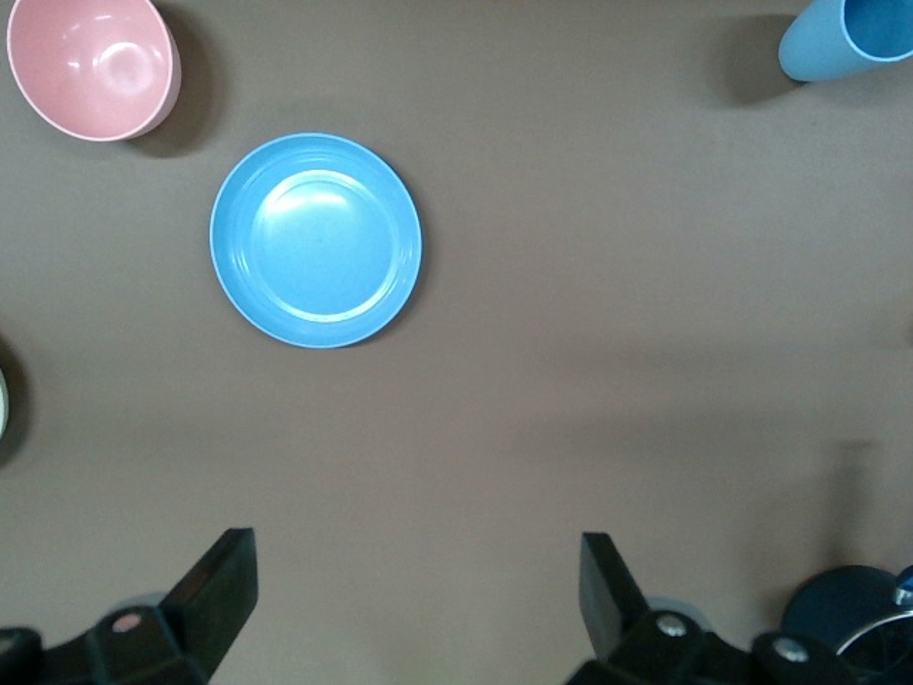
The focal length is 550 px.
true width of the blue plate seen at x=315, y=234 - 200 mm
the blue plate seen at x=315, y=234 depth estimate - 531 mm
